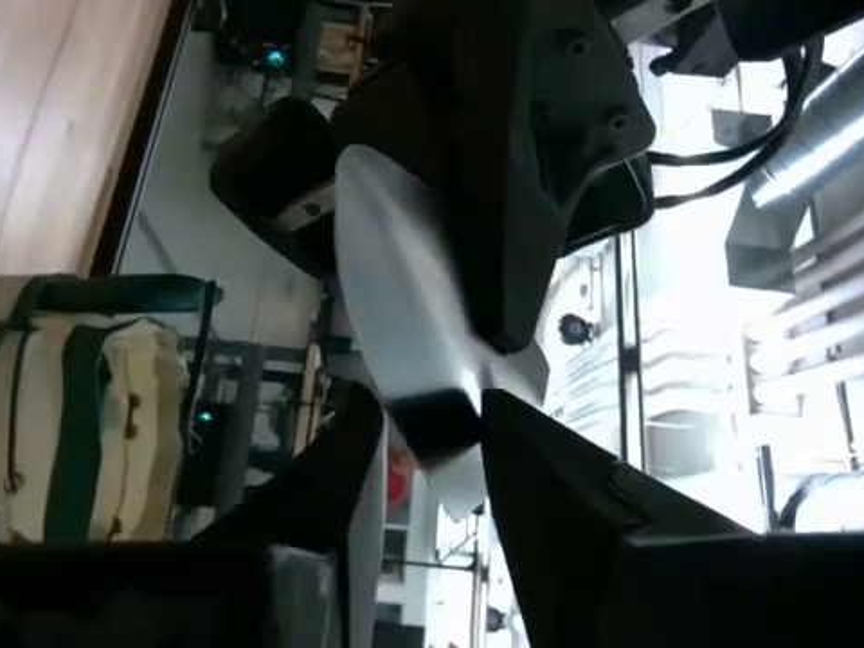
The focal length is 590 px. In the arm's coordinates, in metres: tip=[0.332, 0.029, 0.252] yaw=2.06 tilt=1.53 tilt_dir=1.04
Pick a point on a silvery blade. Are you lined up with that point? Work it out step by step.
Silvery blade: pixel (402, 324)
Where the gripper would land if lowered vertically: (445, 419)
Gap right in the image ≈ 0.016 m (measured in the arm's xy plane; from this camera angle, the point appears left of the landing spot)
Gap up in the image ≈ 0.003 m
Image right, in the arm's axes = (cos(yaw), sin(yaw)) = (cos(2.06), sin(2.06)) = (-0.470, 0.883)
Image up, in the arm's axes = (-sin(yaw), cos(yaw)) = (-0.883, -0.470)
Move = gap right × image right + gap up × image up = 0.016 × (-0.470, 0.883) + 0.003 × (-0.883, -0.470) = (-0.010, 0.013) m
Goal = tip + move = (0.332, 0.029) + (-0.010, 0.013) = (0.322, 0.042) m
Length of the move = √((-0.010)² + 0.013²) = 0.016 m
Lined up (within 0.02 m)? 0.016 < 0.02, so yes
